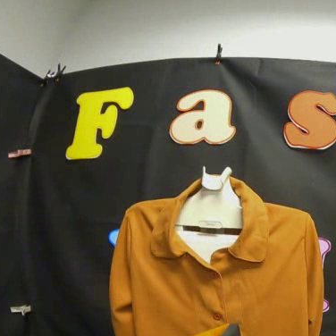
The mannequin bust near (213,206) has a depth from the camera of 22 inches.
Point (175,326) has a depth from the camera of 20 inches.
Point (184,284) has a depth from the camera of 21 inches.
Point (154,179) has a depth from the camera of 40 inches.
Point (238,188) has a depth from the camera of 22 inches.
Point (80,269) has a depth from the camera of 40 inches.
